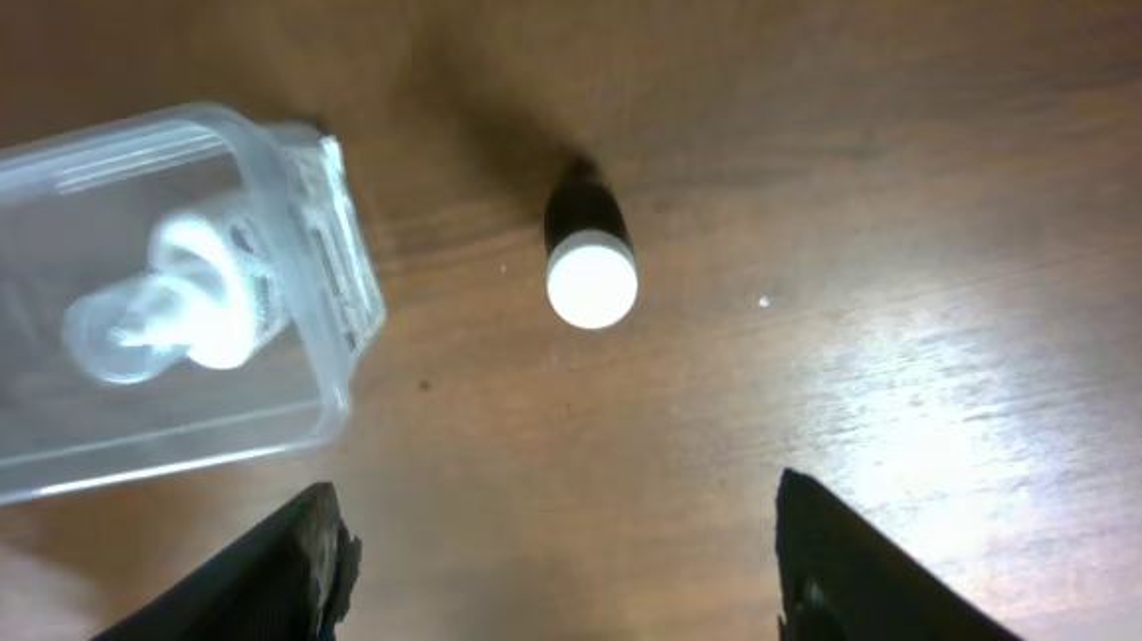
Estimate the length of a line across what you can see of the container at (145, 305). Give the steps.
Real size ≈ 14.3 cm
Edge pixels: (92, 129), (156, 473)
Size in the image = √((156 - 92)² + (473 - 129)²) = 350 px
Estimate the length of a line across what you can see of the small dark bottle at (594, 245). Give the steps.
Real size ≈ 2.9 cm
Edge pixels: (547, 248), (630, 244)
Size in the image = √((630 - 547)² + (248 - 244)²) = 83 px
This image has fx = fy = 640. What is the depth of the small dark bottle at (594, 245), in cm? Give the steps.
Distance = focal length × real size / size in the image = 640 × 2.9 / 83 = 22.4 cm
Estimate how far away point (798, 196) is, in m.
0.30
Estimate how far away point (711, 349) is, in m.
0.33
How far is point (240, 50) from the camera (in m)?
0.31
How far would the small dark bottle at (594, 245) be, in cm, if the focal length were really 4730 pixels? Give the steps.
Distance = focal length × real size / size in the image = 4730 × 2.9 / 83 = 165.3 cm
